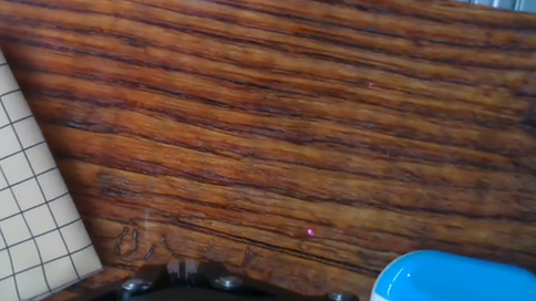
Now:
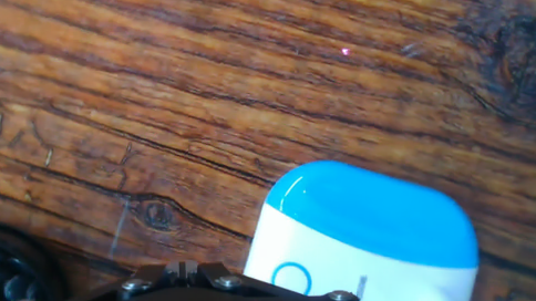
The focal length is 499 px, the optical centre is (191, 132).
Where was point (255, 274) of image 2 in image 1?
out of view
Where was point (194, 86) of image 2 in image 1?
[299, 192]
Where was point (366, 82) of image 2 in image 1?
[449, 176]
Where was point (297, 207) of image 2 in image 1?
[401, 294]
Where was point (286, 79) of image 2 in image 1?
[380, 178]
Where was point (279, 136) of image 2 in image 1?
[378, 230]
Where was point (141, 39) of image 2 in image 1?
[250, 154]
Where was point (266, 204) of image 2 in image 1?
[374, 293]
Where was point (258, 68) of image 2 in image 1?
[354, 171]
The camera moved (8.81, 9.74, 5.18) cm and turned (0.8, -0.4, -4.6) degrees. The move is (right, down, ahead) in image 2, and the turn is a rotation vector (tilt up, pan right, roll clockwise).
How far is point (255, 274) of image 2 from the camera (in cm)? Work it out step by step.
Match in image 1: out of view, so can't triangulate
Depth by eye ≈ 34.4 cm
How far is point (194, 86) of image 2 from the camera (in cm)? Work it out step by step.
Match in image 1: (299, 192)
Lens distortion: small
With the camera's turn undone = (299, 192) rotated by (-0.8, 0.4, 4.6) degrees = (297, 208)
Shift in y = 208 - 86 = 122 px
Pixels from centre = 208 - 132 = 76 px
Depth = (focal length * move down - pixels from centre * move ahead) / shift = (499 * 9.74 - 76 * 5.18) / 122 = (4860.26 - 393.68) / 122 = 4466.58 / 122 = 36.6 cm
